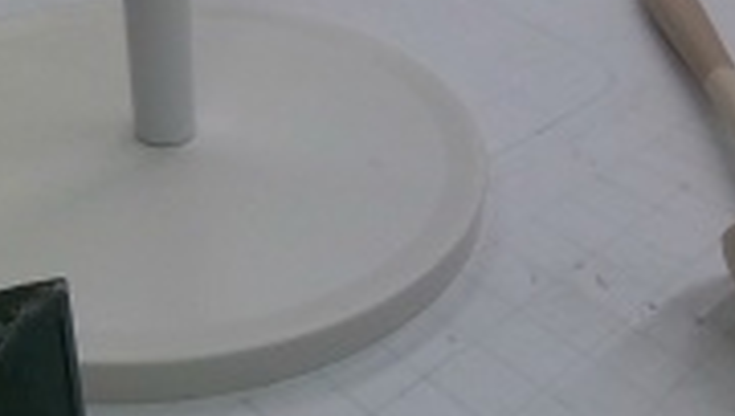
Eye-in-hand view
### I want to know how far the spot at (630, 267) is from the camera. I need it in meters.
Approx. 0.268 meters.

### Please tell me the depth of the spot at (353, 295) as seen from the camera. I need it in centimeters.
Approx. 23.2 centimeters.

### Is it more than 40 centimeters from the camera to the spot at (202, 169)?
No.

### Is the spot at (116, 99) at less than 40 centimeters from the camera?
Yes.

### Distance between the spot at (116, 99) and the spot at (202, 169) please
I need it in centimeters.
Approx. 5.0 centimeters.

